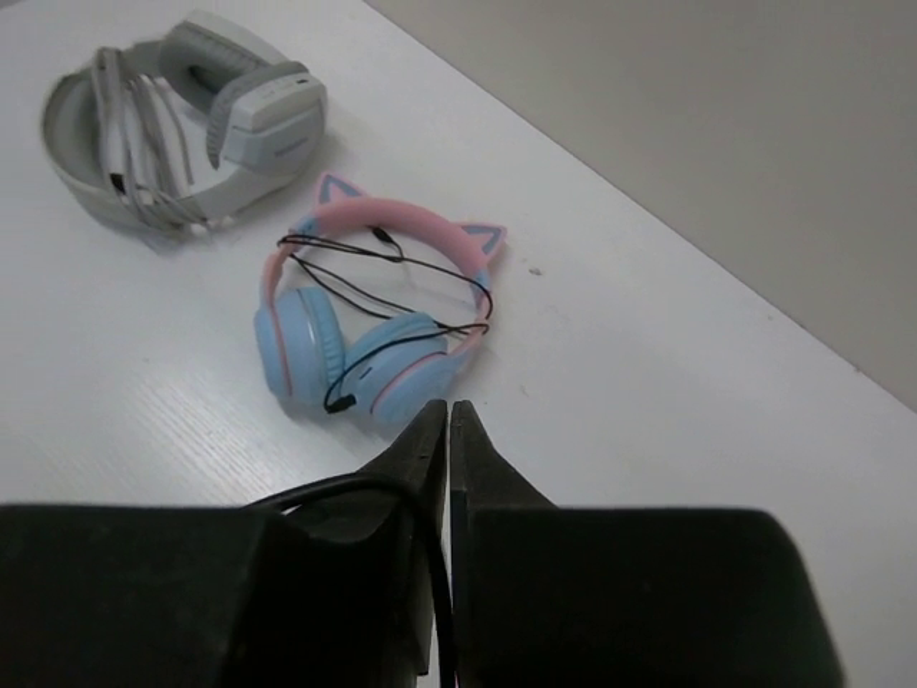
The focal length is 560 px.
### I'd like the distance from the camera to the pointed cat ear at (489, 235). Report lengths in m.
0.497 m

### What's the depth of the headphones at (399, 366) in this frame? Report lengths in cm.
37.3 cm

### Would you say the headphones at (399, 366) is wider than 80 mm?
yes

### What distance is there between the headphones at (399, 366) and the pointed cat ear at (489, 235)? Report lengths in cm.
17.7 cm

